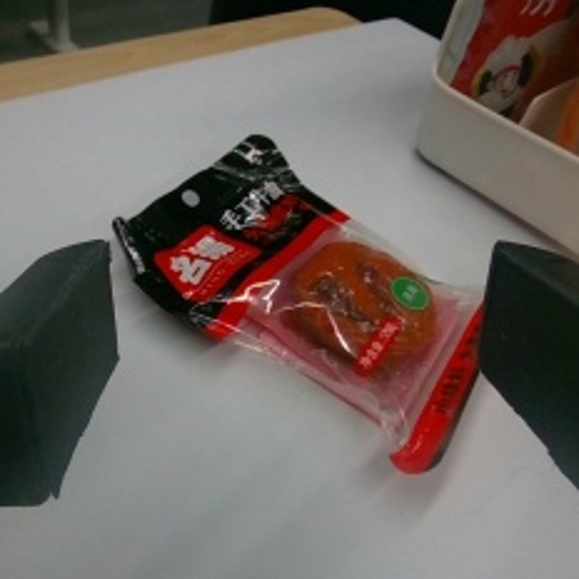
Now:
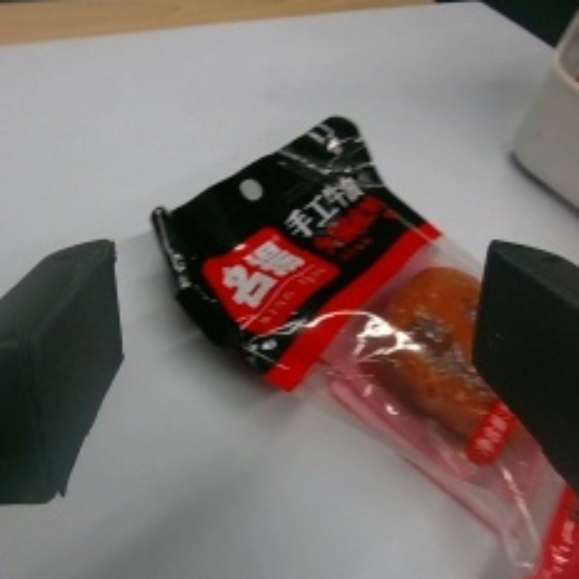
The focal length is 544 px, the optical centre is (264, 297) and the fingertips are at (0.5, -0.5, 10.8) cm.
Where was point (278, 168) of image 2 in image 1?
[212, 179]
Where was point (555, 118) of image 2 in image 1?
[439, 117]
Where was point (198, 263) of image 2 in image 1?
[150, 255]
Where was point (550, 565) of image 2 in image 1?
[414, 441]
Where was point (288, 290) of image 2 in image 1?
[220, 269]
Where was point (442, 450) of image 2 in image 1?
[342, 372]
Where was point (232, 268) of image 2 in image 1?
[178, 257]
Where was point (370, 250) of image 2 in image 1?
[287, 235]
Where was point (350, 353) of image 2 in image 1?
[266, 308]
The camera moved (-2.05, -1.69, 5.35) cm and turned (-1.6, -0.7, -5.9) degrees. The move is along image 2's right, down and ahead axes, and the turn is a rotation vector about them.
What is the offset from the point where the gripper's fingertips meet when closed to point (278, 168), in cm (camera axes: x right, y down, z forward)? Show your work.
In image 1: (212, 179)
Lens distortion: small
Without the rotation = (212, 179) rotated by (1.6, 0.7, 5.9) degrees = (232, 159)
Parallax in x = 232 - 278 = -46 px
Pixels from centre = 232 - 264 = -32 px
Depth = (focal length × move right - pixels from centre × move ahead) / parallax = (544 × (-2.05) - (-32) × 5.35) / (-46) = (-1115.2 - (-171.2)) / (-46) = -944 / (-46) = 20.5 cm
Right of the camera = (x - centre x) × depth / focal length = (278 - 264) × 20.5 / 544 = 0.5 cm
Down from the camera = (y - centre y) × depth / focal length = (168 - 297) × 20.5 / 544 = -4.9 cm
From the fingertips = (right, down, depth) - fingertips = (0.5, -4.9, 20.5) - (0.5, -0.5, 10.8) = (0.0, -4.4, 9.7) cm
Between the fingers? no
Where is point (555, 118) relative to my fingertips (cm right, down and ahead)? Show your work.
In image 1: (439, 117)
Lens distortion: small
Without the rotation = (439, 117) rotated by (1.6, 0.7, 5.9) degrees = (467, 119)
Parallax in x = 467 - 555 = -88 px
Pixels from centre = 467 - 264 = 203 px
Depth = (focal length × move right - pixels from centre × move ahead) / parallax = (544 × (-2.05) - 203 × 5.35) / (-88) = (-1115.2 - 1086.05) / (-88) = -2201.25 / (-88) = 25.0 cm
Right of the camera ≈ 13.5 cm
Down from the camera ≈ -8.4 cm
From the fingertips = (right, down, depth) - fingertips = (13.5, -8.4, 25.0) - (0.5, -0.5, 10.8) = (13.0, -7.9, 14.2) cm
Between the fingers? no
